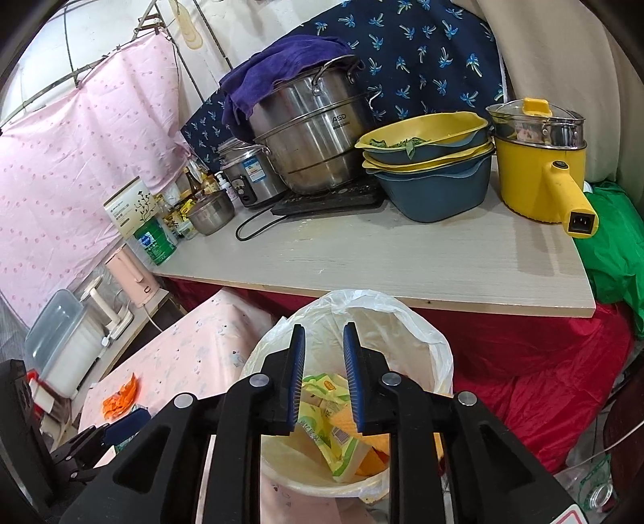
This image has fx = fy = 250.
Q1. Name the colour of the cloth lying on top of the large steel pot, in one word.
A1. Purple

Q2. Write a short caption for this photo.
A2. A black two-fingered gripper points toward a lined trash bin beside a table of cookware.

Q3. Estimate depth: the white trash bin at (401, 319). Measure in mm. No need to be exact. Reply in plain English.
A3. The white trash bin at (401, 319) sits 261 mm from the camera.

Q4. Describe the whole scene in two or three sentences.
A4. A black gripper reaches toward a bin with a white plastic liner and some discarded packaging inside. Behind it, a light-coloured table holds metal pots, stacked basins and a yellow electric pot. Patterned fabrics hang in the background, and a surface with a pink covering is on the left.

Q5. Tell me the distance between the camera and the spot at (257, 219). Measure in mm. No need to be exact. Reply in plain English.
A5. From where the picture was taken, the spot at (257, 219) is about 733 mm away.

Q6. Quick one: the spot at (217, 173) or the spot at (290, 253), which is farther out from the camera? Reply in plain English.
A6. Comparing the spot at (217, 173) and the spot at (290, 253), the more distant object is the spot at (217, 173).

